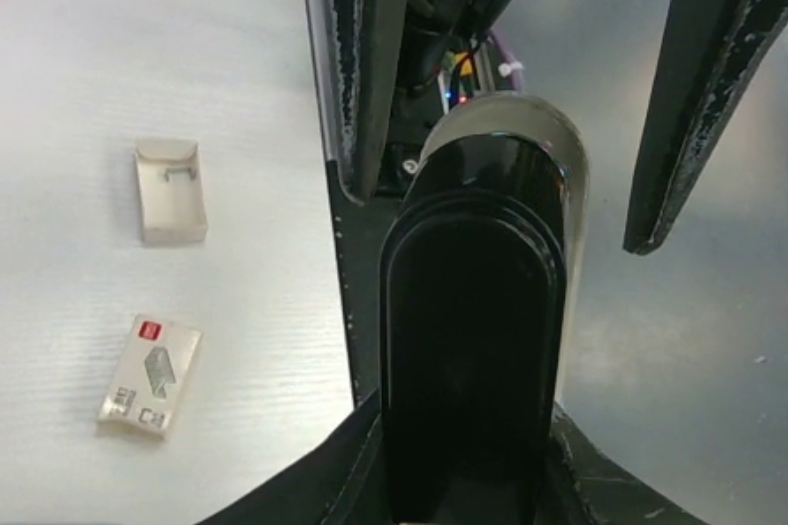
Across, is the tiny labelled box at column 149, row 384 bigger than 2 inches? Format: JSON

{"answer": false}

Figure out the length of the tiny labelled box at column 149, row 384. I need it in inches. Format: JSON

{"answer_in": 2.0}

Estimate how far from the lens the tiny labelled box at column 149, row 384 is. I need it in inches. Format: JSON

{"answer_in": 12.1}

